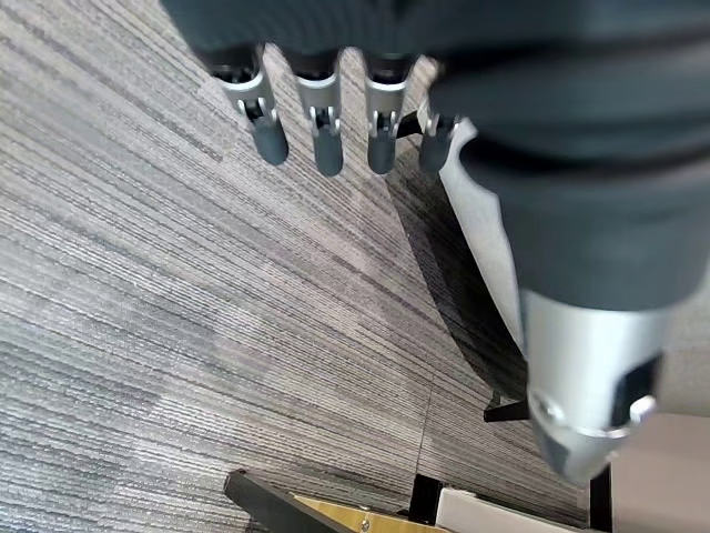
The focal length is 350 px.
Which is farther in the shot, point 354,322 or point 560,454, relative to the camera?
point 354,322

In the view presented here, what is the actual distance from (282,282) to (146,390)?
19.5 centimetres

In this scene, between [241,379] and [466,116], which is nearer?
[466,116]

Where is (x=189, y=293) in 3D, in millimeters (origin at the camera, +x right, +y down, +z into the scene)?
(-197, 9, 396)

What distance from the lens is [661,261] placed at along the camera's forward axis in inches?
2.43

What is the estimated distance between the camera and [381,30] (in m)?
0.064

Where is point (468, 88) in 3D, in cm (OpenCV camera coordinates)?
(1.8, -3.4, 5.9)

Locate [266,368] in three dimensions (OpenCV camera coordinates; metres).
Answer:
(-0.120, 0.102, 0.433)

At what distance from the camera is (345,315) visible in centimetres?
52.8

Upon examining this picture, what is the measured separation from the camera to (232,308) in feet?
1.386

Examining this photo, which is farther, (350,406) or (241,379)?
(350,406)

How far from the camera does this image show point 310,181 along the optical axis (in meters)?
0.543

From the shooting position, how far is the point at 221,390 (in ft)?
1.301

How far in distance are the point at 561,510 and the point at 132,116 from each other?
42.78 inches

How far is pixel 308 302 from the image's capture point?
49.1 cm

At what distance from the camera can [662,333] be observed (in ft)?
0.244

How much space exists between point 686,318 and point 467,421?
0.385 metres

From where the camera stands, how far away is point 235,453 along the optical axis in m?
0.396

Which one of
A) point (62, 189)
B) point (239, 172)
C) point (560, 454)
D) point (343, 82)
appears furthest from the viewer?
point (343, 82)

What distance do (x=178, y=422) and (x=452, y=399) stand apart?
0.459 metres

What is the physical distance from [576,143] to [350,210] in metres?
0.544

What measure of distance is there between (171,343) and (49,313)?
0.105 m

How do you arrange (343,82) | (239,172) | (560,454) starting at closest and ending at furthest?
1. (560,454)
2. (239,172)
3. (343,82)
